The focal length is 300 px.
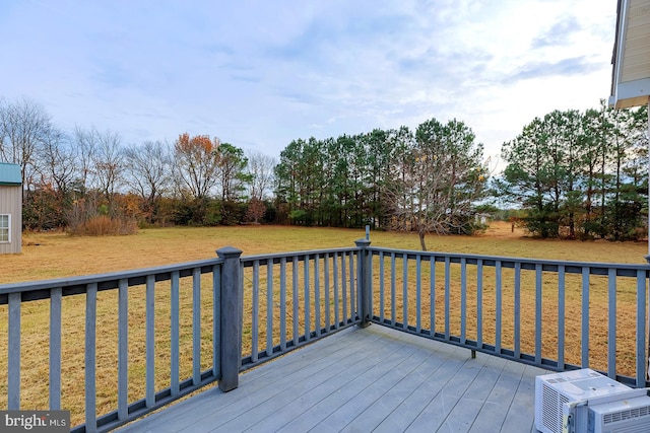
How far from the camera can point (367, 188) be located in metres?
22.1

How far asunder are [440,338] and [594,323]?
304 centimetres

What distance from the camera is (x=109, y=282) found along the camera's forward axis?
1475mm

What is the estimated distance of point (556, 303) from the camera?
4863 mm

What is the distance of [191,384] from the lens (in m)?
1.84

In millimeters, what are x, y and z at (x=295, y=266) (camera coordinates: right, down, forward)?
(-245, 407, 2473)

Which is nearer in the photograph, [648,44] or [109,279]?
[109,279]

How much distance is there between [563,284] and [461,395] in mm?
969

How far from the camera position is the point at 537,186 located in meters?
15.8

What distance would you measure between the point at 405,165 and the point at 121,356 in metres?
10.8

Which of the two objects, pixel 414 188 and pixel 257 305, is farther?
pixel 414 188

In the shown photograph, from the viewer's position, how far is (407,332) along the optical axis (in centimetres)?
279

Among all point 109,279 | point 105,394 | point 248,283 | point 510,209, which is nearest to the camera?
point 109,279

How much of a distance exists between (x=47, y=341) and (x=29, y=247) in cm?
1065

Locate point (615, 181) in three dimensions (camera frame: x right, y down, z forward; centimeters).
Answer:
(1381, -169, 1434)

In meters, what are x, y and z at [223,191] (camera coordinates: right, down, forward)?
(-8.25, -2.07, 24.69)

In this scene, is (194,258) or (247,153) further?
(247,153)

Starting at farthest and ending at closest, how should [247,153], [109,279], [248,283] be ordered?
[247,153] → [248,283] → [109,279]

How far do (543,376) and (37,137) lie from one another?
21.8 m

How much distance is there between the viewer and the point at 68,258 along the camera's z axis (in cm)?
859

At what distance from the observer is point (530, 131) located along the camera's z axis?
16.1 meters

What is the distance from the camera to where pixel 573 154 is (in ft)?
50.1

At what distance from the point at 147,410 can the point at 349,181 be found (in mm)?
21747
